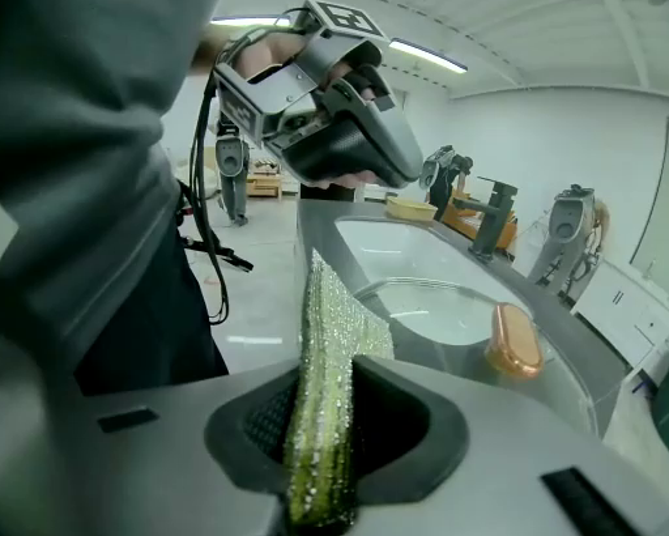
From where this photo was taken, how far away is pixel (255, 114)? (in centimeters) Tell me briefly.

The range from the camera to pixel (255, 114) is 11.2 centimeters.

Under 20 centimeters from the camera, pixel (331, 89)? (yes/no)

yes

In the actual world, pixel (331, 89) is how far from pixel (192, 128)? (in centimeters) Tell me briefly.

The distance of pixel (331, 89) from pixel (192, 128) is about 471.9 centimeters.

